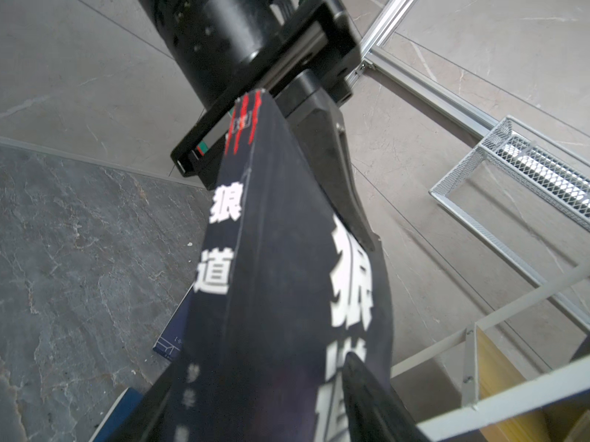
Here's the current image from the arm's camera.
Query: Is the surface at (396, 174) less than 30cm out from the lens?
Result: No
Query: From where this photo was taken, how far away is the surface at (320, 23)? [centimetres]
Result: 9.0
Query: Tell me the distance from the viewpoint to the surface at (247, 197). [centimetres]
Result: 6.3
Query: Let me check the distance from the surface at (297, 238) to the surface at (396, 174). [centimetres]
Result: 53.8
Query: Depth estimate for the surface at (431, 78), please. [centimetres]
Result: 54.7
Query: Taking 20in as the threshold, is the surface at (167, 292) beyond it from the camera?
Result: No
